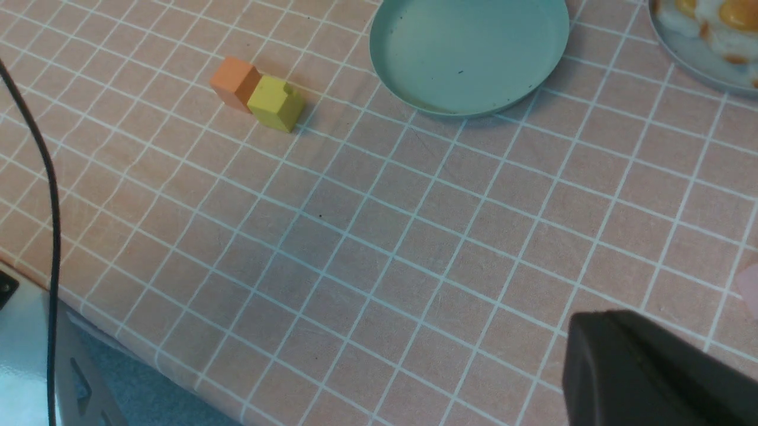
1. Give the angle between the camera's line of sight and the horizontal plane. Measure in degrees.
64°
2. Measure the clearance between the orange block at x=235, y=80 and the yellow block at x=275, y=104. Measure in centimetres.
1.3 centimeters
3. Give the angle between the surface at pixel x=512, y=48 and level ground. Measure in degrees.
1°
